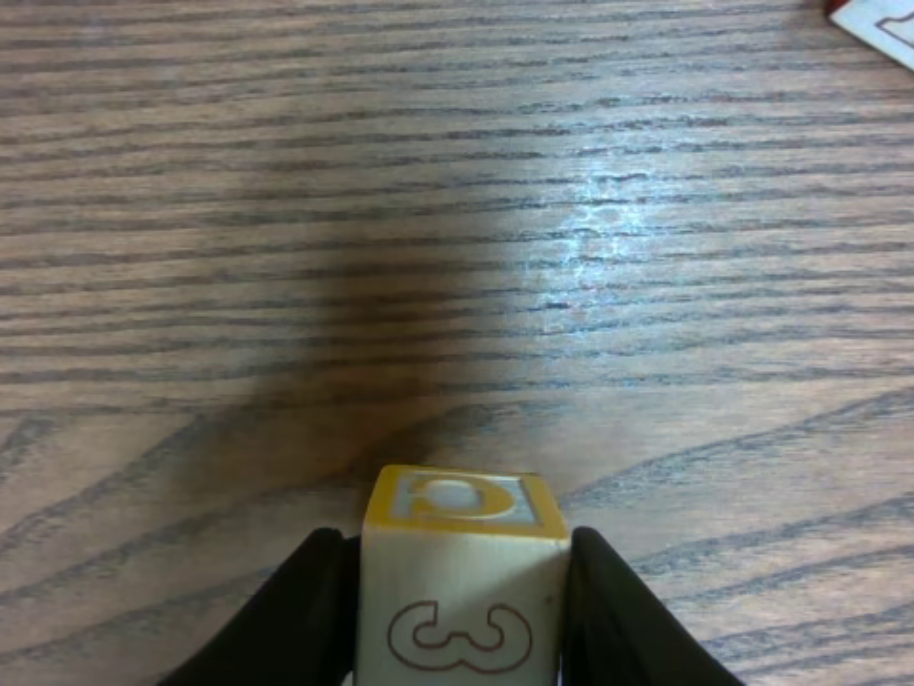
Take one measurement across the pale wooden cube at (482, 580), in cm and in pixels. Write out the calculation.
True span ≈ 2.7 cm
Edges: (361, 574), (563, 585)
Apparent span = √((563 − 361)² + (585 − 574)²) = 202 px
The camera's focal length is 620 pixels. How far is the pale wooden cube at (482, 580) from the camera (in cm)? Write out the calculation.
Distance = focal length × true span ÷ apparent span = 620 × 2.7 ÷ 202 = 8.3 cm
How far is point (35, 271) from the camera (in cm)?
11.4
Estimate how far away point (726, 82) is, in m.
0.11
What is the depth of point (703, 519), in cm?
11.4
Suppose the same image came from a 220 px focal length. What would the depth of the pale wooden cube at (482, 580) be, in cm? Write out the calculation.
Distance = focal length × true span ÷ apparent span = 220 × 2.7 ÷ 202 = 2.9 cm
